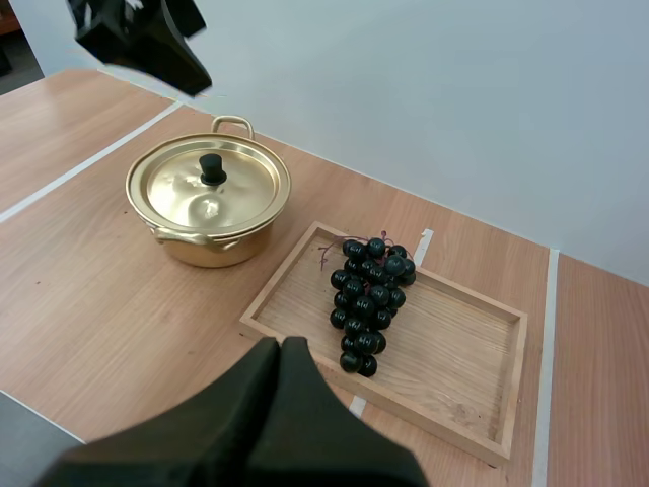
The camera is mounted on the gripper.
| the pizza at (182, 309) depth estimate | pizza not visible |
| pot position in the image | (208, 237) |
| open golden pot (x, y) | no open golden pot in view |
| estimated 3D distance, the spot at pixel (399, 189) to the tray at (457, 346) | 25.4 centimeters |
